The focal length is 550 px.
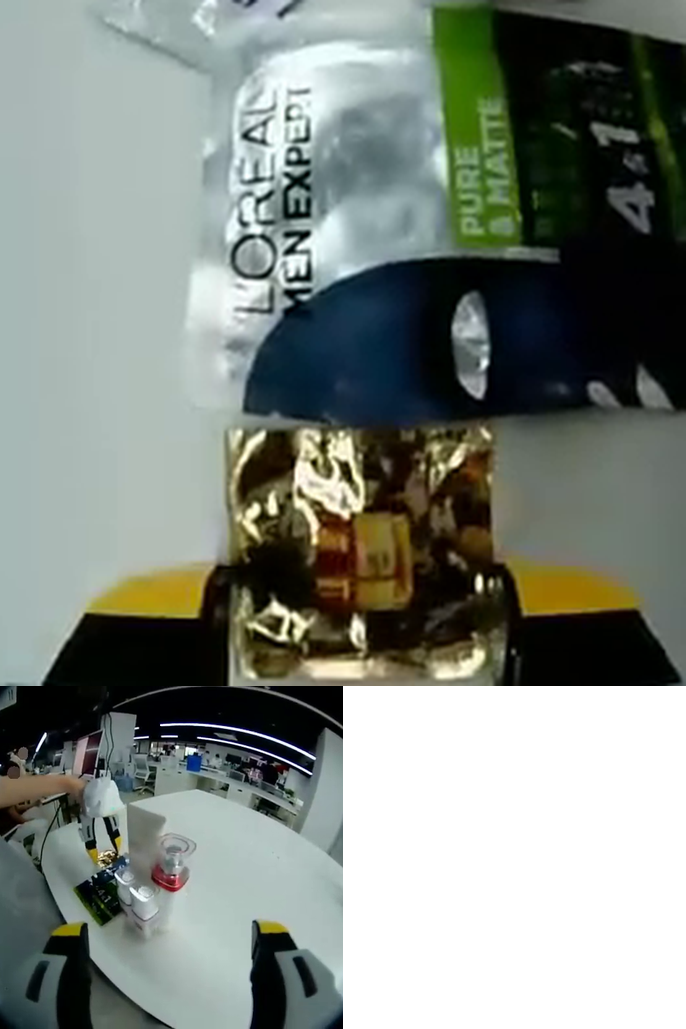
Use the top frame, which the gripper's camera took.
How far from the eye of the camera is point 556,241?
13.1cm

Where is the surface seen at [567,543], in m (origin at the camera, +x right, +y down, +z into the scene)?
(0.056, 0.050, 0.124)

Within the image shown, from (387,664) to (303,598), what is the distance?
1.07 inches

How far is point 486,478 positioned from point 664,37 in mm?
157

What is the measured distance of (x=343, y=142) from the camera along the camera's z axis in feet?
0.452

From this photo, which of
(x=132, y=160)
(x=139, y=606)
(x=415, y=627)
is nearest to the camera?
(x=139, y=606)

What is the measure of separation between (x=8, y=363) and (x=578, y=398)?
0.493 ft

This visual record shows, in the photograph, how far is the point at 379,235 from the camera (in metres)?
0.134

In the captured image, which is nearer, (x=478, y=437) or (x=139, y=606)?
(x=139, y=606)

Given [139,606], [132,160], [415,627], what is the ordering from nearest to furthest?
[139,606] → [415,627] → [132,160]

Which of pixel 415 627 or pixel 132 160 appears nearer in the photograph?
pixel 415 627

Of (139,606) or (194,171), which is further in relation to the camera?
(194,171)

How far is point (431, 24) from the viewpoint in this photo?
14.1 centimetres

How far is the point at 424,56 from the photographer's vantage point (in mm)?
141

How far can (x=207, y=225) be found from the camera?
0.450ft

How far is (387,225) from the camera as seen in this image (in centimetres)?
13.4

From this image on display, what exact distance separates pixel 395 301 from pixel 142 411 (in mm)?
68

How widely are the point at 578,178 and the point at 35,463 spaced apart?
163mm

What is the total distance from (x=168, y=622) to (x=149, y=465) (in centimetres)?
5.6

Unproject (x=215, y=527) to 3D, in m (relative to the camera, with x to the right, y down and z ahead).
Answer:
(-0.031, 0.045, 0.127)

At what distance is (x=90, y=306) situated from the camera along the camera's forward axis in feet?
0.445

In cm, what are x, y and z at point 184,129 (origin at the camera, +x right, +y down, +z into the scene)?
(-4.5, -6.0, 14.2)

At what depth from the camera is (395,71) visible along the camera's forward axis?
140 millimetres
